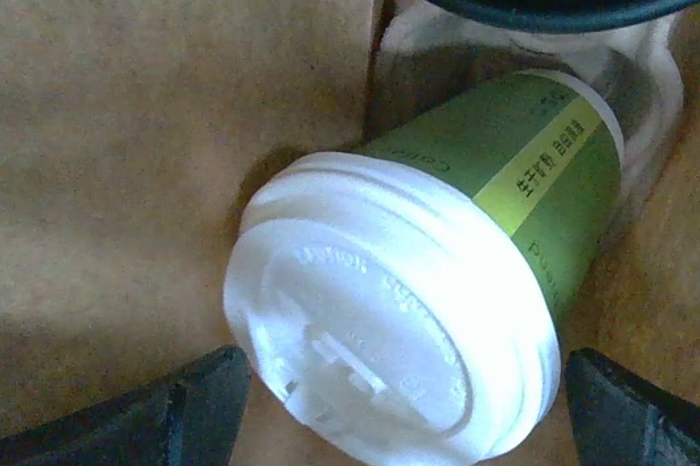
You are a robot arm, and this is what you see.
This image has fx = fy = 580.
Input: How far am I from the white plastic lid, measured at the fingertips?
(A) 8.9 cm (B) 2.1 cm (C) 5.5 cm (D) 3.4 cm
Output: (D) 3.4 cm
